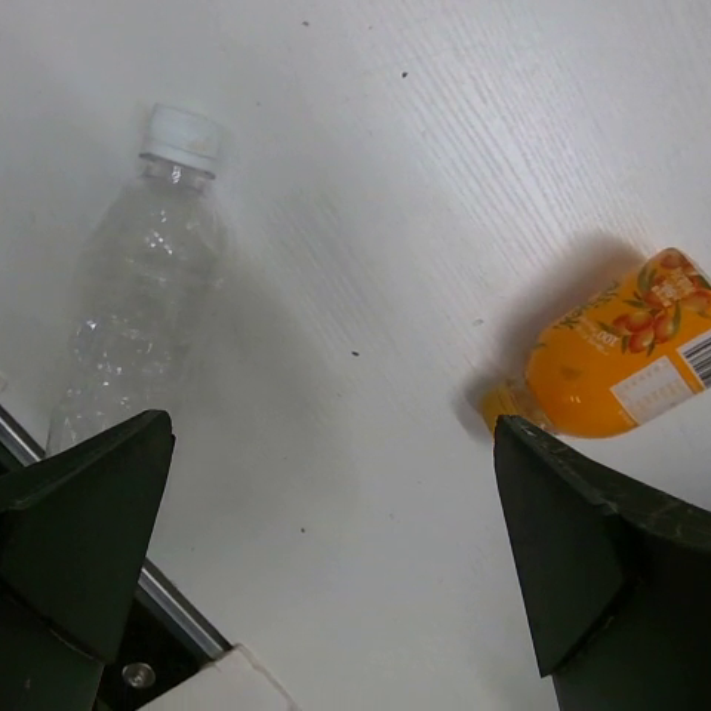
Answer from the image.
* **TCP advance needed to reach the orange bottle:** 3.1 in.
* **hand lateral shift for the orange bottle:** 5.0 in right.
